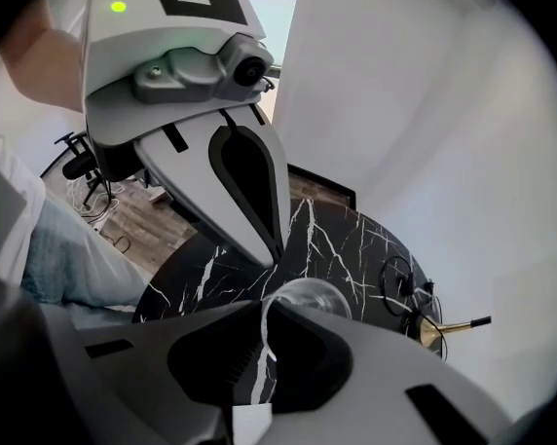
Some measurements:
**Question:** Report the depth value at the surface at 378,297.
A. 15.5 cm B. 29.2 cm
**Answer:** B

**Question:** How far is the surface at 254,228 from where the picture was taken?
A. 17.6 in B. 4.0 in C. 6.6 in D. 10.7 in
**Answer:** B

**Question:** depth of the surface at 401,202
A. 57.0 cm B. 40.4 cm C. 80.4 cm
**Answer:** C

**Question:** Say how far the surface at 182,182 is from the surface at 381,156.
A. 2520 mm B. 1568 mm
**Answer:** B

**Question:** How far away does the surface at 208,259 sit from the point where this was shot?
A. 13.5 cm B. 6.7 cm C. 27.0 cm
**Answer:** C

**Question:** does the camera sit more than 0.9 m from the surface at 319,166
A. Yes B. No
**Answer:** A

